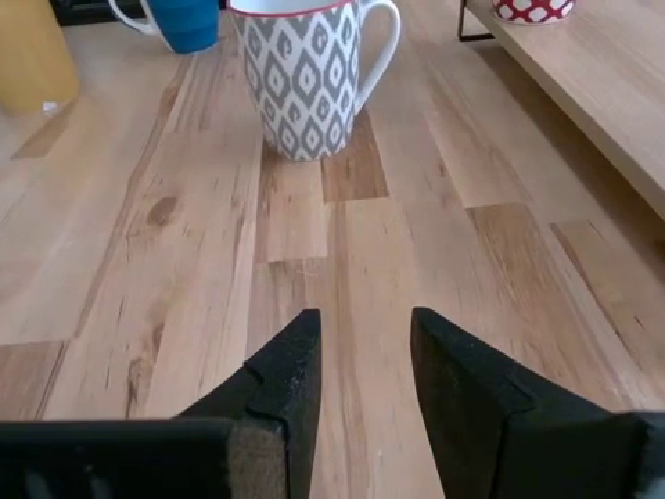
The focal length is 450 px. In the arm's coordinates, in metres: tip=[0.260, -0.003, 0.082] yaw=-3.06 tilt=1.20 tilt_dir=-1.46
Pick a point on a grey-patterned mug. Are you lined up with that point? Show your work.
Grey-patterned mug: pixel (298, 33)
Where the gripper would land if lowered vertically: (373, 481)
Gap right in the picture ≈ -0.028 m
Gap up in the picture ≈ 0.217 m
Picture right, in the arm's axes = (cos(yaw), sin(yaw)) = (cos(-3.06), sin(-3.06)) = (-0.997, -0.082)
Picture up, in the arm's axes = (-sin(yaw), cos(yaw)) = (0.082, -0.997)
Move = gap right × picture right + gap up × picture up = -0.028 × (-0.997, -0.082) + 0.217 × (0.082, -0.997) = (0.046, -0.214) m
Goal = tip + move = (0.260, -0.003) + (0.046, -0.214) = (0.306, -0.217) m
Length of the move = √(0.046² + (-0.214)²) = 0.219 m
Lined up (within 0.02 m)? 0.219 ≥ 0.02, so no
